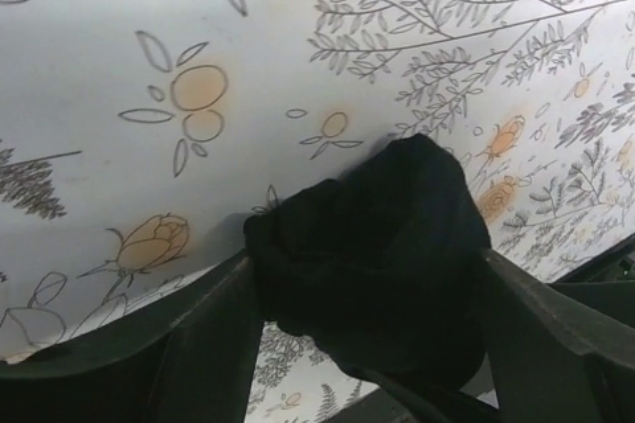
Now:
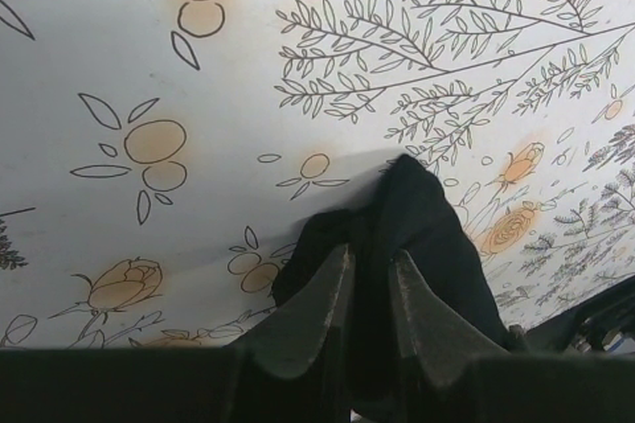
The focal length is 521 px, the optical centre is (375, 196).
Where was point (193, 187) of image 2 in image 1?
[227, 139]
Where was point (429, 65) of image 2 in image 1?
[437, 30]
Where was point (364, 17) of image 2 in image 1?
out of view
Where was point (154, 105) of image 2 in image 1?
[202, 49]
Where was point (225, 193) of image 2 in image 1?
[254, 148]
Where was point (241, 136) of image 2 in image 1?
[274, 89]
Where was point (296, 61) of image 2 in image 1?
[329, 15]
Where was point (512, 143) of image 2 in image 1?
[499, 115]
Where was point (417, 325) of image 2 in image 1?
on the gripper
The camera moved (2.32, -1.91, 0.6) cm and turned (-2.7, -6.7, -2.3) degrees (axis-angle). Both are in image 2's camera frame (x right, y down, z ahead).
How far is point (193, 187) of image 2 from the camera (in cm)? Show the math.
Match in image 1: (227, 139)
Lens distortion: small
With the camera's turn undone = (227, 139) rotated by (2.7, 6.7, 2.3) degrees = (293, 111)
Shift in x = 293 - 193 = 100 px
Pixels from centre = 293 - 375 = -82 px
Depth = (focal length * move right - pixels from centre * move ahead) / shift = (521 * 2.32 - (-82) * 0.6) / 100 = (1208.72 - (-49.2)) / 100 = 1257.92 / 100 = 12.6 cm
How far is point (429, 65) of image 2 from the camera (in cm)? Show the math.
Match in image 1: (437, 30)
Lens distortion: small
With the camera's turn undone = (437, 30) rotated by (2.7, 6.7, 2.3) degrees = (509, 2)
Shift in x = 509 - 429 = 80 px
Pixels from centre = 509 - 375 = 134 px
Depth = (focal length * move right - pixels from centre * move ahead) / shift = (521 * 2.32 - 134 * 0.6) / 80 = (1208.72 - 80.4) / 80 = 1128.32 / 80 = 14.1 cm
